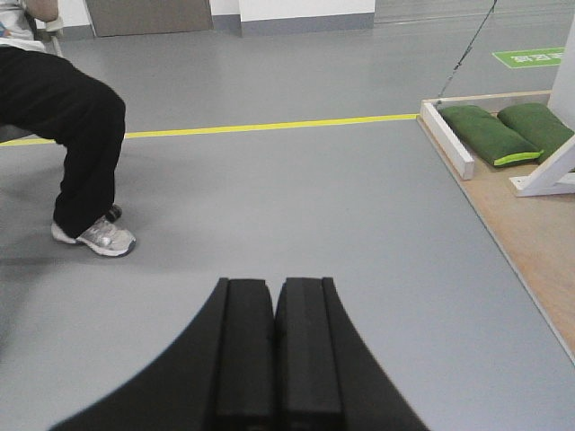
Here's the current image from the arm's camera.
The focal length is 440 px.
Prompt: Say the depth of point <109, 233>. (Unit: m) Digits only.
Response: 1.44

Prompt: distance camera point <434, 355>
(Unit: m) Digits only.
Response: 1.08

Prompt: is point <496, 55> closer than 4 m to the camera
Response: Yes

Prompt: depth of point <510, 23>
(Unit: m) Digits only.
Response: 3.11

Prompt: So which is further, point <136, 296> or point <260, 140>?
Response: point <260, 140>

Prompt: Tell me the distance between the camera and point <517, 85>. (Unit: m) Digits only.
Response: 2.33

